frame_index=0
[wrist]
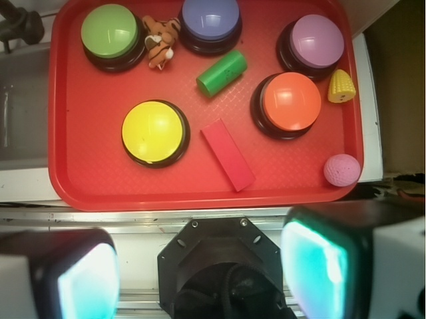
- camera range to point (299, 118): 26 centimetres.
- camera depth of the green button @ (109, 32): 26 centimetres.
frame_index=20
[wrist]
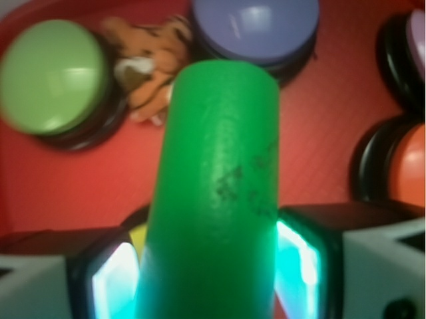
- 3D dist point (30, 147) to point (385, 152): 24 centimetres.
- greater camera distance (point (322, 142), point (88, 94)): Point (322, 142).
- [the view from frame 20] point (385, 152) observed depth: 12 centimetres.
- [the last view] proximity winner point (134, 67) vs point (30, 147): Point (134, 67).
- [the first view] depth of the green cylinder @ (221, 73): 27 centimetres.
